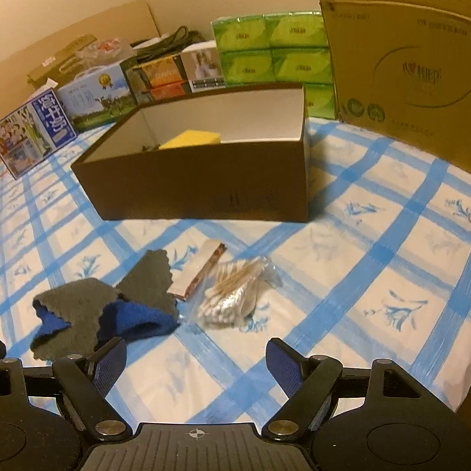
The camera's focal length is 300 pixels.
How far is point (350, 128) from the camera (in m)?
0.467
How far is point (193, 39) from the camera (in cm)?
121.8
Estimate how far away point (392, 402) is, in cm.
5.8
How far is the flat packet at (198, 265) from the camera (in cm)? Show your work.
Physical size ~ 8.9 cm
Edges: (174, 296), (219, 241)
Size in the image = sqrt((219 - 174)**2 + (296 - 241)**2) = 71 px
Distance = focal length * physical size / size in the image = 300 * 8.9 / 71 = 37.6 cm
